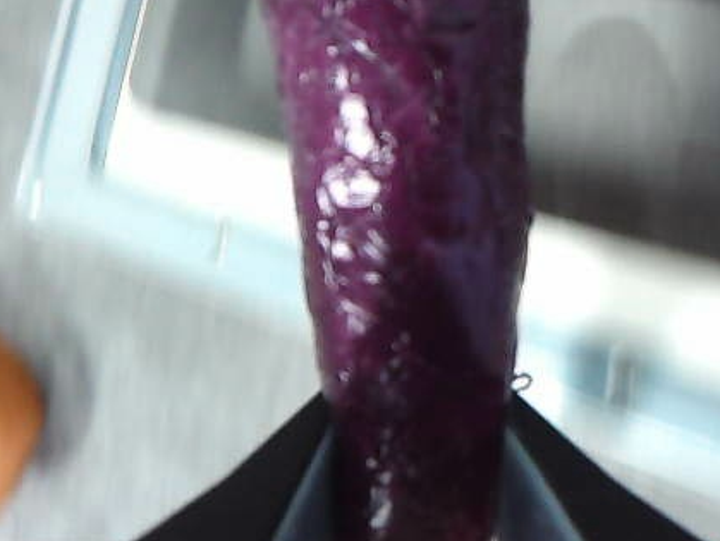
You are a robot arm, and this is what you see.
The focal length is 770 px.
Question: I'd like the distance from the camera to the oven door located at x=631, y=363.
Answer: Approximately 7 inches.

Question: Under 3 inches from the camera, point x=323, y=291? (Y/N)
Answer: N.

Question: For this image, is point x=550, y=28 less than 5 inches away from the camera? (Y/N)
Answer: N.

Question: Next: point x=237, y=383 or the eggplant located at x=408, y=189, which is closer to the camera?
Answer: The eggplant located at x=408, y=189.

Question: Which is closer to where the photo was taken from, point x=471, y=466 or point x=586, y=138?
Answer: Point x=471, y=466.

